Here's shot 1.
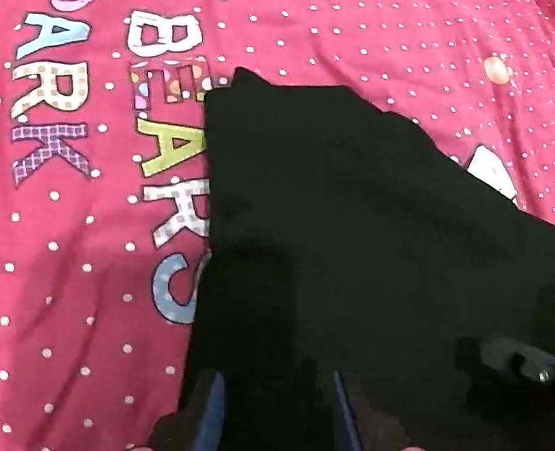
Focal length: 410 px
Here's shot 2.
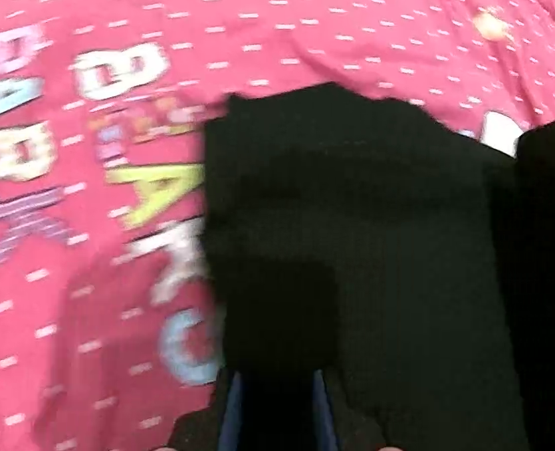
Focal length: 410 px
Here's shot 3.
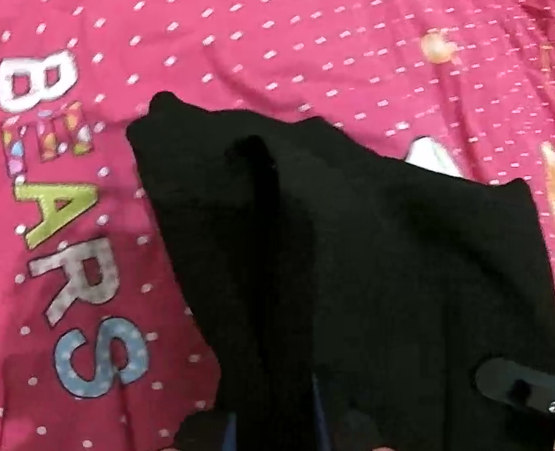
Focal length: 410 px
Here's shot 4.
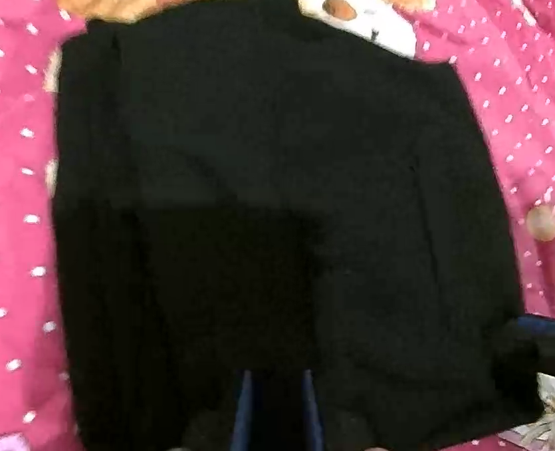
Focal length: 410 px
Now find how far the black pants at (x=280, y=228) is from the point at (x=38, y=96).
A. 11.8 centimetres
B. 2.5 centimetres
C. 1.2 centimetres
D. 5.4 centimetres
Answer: A
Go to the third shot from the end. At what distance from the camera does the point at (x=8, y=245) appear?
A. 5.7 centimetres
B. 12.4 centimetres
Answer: B
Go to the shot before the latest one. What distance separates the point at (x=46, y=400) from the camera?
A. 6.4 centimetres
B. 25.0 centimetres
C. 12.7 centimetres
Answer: C
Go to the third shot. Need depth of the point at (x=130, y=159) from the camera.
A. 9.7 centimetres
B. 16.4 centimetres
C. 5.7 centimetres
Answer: B
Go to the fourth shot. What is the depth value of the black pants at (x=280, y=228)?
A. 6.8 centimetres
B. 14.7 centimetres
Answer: B
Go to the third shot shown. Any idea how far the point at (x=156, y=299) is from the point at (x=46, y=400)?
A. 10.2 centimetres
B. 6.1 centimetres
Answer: B
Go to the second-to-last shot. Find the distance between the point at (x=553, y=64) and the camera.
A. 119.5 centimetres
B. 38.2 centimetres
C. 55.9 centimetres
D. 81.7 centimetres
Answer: B
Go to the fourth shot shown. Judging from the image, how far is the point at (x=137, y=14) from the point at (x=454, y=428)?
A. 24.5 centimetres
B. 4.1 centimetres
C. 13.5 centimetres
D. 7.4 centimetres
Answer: A
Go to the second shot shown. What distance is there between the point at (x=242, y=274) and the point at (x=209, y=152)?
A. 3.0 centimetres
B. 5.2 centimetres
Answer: B
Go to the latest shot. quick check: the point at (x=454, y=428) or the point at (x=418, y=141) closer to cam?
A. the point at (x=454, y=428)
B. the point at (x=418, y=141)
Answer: A
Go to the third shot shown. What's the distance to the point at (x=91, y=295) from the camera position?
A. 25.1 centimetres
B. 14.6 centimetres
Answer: B
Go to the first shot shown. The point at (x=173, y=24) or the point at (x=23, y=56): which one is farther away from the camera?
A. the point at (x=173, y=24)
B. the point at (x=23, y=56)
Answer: A
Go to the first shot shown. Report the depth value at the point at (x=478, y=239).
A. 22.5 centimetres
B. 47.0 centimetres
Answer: A
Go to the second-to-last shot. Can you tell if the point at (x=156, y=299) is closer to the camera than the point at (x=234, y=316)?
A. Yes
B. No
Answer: B
